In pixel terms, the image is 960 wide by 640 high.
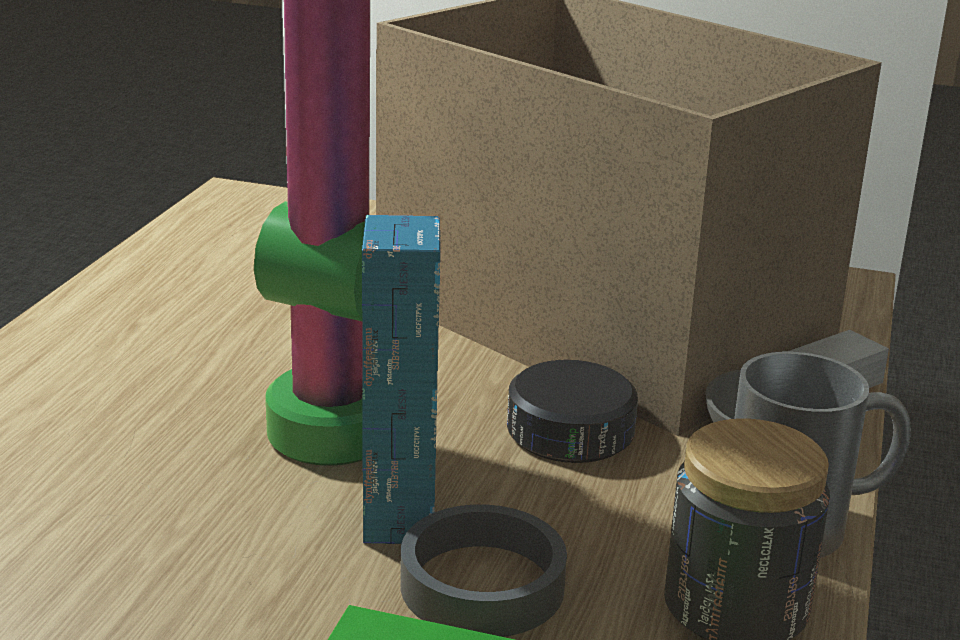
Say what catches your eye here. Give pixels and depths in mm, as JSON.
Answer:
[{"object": "jar", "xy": [747, 531], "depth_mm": 710}]

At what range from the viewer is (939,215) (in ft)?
10.64

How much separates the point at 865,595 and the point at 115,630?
0.41m

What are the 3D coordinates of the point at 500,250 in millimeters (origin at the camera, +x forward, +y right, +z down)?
(1015, 15, -50)

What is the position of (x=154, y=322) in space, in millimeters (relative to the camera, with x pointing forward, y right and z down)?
(1075, -247, 2)

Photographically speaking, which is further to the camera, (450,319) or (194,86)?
(194,86)

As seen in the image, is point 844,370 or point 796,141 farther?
point 796,141

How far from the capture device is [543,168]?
961 mm

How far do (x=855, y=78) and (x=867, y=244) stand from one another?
0.47 meters

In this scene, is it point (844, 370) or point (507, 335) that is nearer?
point (844, 370)

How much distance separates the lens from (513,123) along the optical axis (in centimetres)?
96.9

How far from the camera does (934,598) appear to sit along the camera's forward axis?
1927 millimetres

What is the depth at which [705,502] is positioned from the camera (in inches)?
28.37

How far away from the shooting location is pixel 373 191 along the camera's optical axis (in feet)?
5.07

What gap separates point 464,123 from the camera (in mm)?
1002

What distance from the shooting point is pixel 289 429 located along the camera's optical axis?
89.0cm

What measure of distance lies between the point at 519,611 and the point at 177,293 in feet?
1.61

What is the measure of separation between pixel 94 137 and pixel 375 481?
293.2 centimetres
